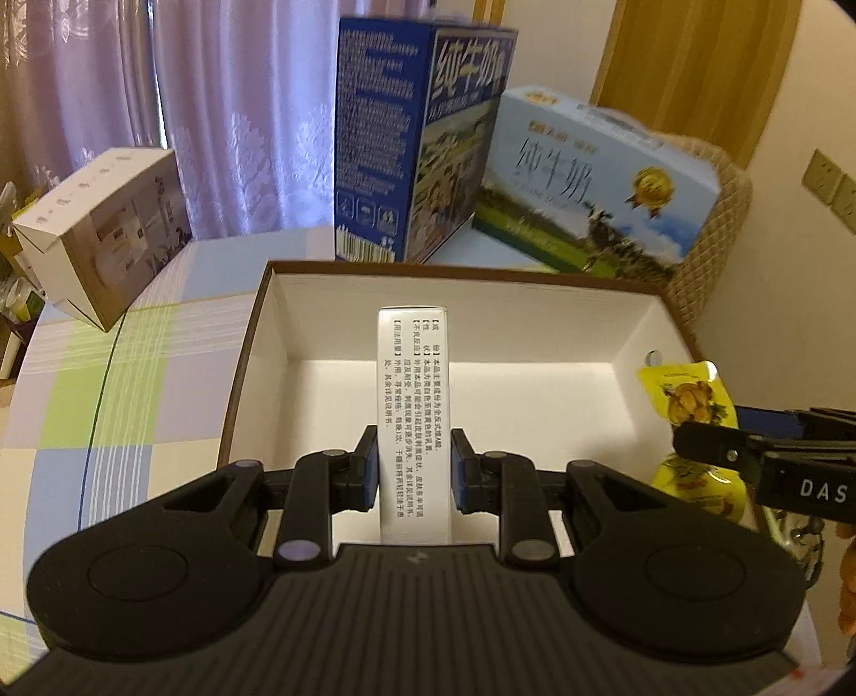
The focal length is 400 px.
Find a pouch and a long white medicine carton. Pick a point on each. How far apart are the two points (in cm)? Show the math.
Pouch: pixel (685, 396), depth ≈ 17.8 cm
Long white medicine carton: pixel (412, 386), depth ≈ 13.1 cm
Difference in the image plane ≈ 14.6 cm
Depth difference = 17.8 − 13.1 = 4.7 cm
Total distance = √(difference in the image plane² + depth difference²) = √(14.6² + 4.7²) = 15.3 cm
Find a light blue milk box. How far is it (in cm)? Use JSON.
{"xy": [594, 182], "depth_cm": 40.0}
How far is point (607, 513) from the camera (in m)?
0.07
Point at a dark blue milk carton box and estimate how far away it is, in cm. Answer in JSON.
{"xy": [418, 145], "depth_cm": 31.5}
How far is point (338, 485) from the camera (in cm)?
10.0
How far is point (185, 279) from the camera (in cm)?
41.3
